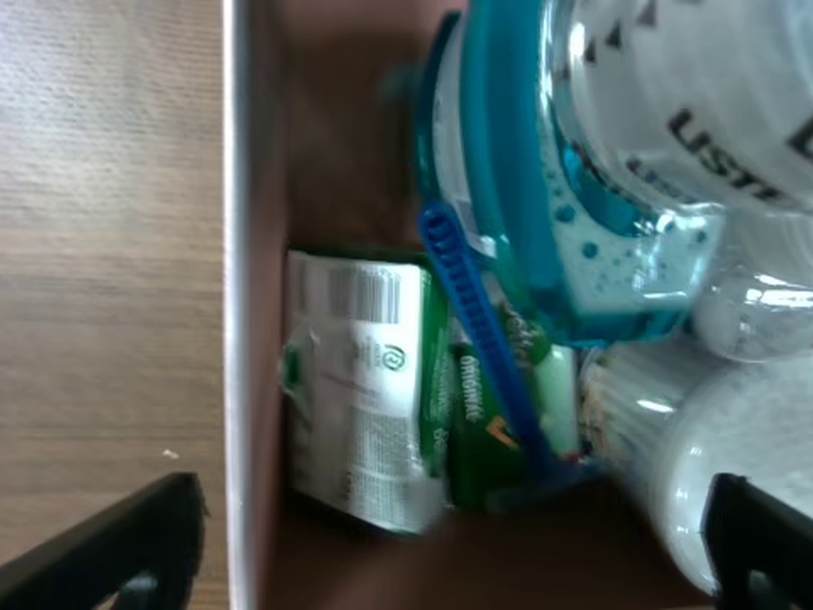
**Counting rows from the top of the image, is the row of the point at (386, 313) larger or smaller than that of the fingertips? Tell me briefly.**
The row number is smaller for the point at (386, 313).

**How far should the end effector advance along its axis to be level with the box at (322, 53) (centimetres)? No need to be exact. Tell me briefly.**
14 centimetres ahead.

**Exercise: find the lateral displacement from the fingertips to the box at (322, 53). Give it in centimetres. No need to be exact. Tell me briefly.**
Roughly 5 centimetres left.

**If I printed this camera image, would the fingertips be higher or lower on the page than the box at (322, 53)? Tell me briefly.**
The fingertips are lower in the camera image.

